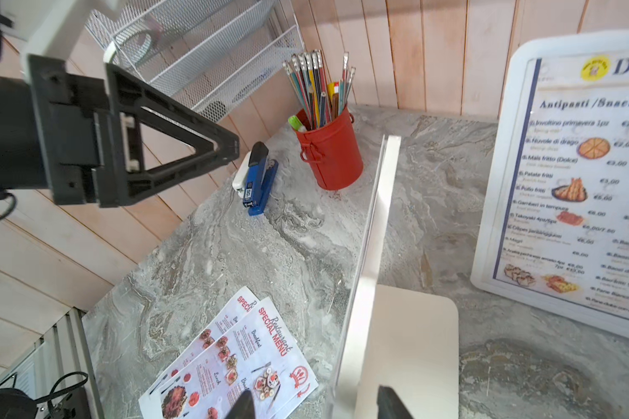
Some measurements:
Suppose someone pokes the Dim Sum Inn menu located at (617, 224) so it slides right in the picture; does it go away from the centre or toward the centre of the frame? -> away from the centre
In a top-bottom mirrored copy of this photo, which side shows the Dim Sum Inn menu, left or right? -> right
